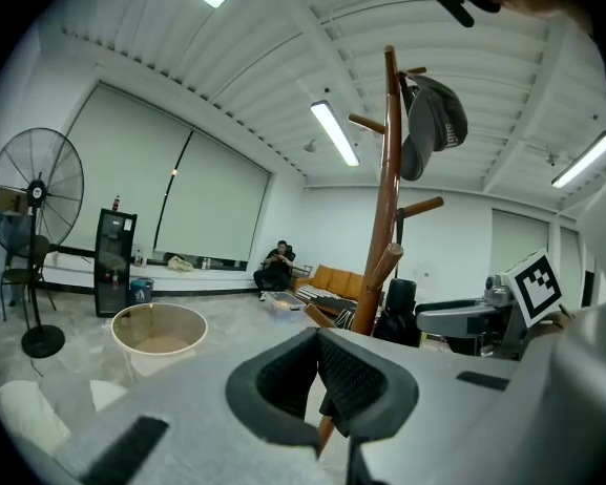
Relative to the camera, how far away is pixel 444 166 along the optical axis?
194.7 cm

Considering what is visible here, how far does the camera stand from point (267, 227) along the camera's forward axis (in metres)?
3.390

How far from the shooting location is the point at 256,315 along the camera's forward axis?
2200 millimetres

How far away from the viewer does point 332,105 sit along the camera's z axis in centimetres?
166.2

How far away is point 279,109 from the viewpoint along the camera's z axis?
193.6cm

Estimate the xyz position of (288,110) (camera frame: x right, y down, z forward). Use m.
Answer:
(-0.245, -1.904, 1.934)

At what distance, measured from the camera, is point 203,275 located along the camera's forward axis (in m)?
2.376

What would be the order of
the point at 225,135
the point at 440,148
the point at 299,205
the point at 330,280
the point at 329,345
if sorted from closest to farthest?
the point at 329,345 < the point at 440,148 < the point at 225,135 < the point at 330,280 < the point at 299,205

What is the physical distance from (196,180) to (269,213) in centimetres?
154.8

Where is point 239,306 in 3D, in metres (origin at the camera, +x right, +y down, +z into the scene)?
(-1.030, 1.014, 2.379)

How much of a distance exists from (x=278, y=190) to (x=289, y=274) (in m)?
1.869

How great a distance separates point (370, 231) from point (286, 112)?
257.1 cm

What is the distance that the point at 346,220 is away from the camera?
3.391 metres

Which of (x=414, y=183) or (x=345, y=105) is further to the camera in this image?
(x=414, y=183)

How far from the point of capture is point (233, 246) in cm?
304.5

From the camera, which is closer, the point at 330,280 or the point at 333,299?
the point at 333,299

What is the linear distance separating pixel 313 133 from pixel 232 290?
3.097m

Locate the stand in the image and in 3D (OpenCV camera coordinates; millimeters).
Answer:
(384, 193), at (127, -78, 224)
